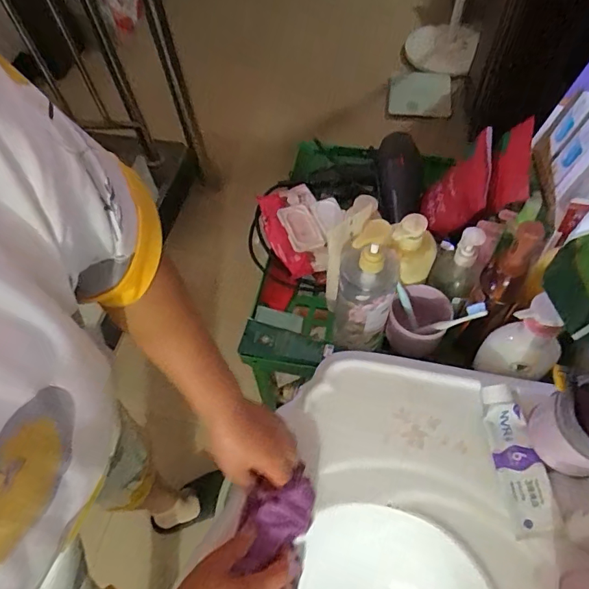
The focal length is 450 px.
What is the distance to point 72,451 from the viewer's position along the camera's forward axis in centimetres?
34.1

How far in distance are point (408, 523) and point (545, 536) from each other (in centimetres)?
14.6

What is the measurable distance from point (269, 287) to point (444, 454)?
38.0 centimetres

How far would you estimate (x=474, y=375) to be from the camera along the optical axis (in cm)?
59.0

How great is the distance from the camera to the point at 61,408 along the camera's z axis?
31.8 centimetres

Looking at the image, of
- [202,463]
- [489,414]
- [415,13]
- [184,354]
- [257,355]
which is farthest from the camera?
[415,13]

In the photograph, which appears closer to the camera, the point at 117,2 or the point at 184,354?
the point at 184,354

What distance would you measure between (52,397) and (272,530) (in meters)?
0.283

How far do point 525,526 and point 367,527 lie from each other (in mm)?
173

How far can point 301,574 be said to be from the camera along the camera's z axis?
541 millimetres

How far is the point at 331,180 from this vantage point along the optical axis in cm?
87.9

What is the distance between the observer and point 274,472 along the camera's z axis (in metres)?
0.491

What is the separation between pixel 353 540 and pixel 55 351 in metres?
0.424

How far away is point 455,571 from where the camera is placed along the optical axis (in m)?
0.502

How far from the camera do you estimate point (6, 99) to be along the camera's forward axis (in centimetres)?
25.9

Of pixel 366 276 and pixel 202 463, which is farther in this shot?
pixel 202 463

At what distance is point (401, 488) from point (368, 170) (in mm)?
584

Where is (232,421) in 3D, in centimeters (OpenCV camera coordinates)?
(-6.5, 13.4, 47.5)

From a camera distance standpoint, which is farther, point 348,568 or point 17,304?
point 348,568

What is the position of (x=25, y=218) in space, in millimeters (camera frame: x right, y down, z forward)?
(-164, -47, 277)

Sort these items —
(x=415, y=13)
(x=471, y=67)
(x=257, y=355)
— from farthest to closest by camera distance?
(x=415, y=13) > (x=471, y=67) > (x=257, y=355)

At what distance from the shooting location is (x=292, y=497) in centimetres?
48.8

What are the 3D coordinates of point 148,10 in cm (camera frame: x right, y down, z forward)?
(-39.4, -76.7, 122.5)
